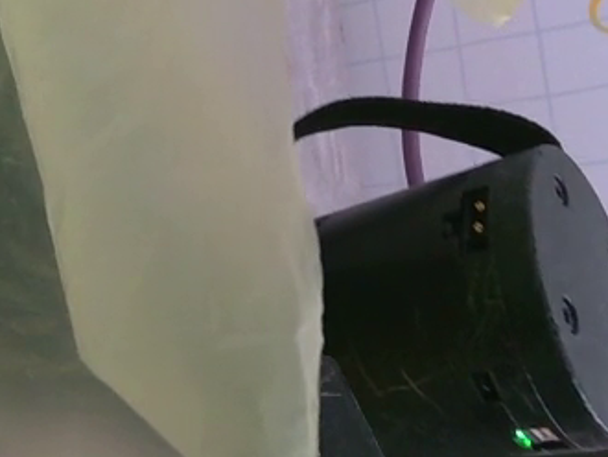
The camera depth at the spot at (557, 67) is 75.1cm.
The camera depth at the spot at (605, 150) is 74.7cm.
The camera depth at the spot at (584, 100) is 74.6cm.
The camera depth at the spot at (341, 39) is 76.1cm.
The camera depth at the spot at (476, 395) is 12.7cm.
The camera depth at the spot at (549, 39) is 74.9cm.
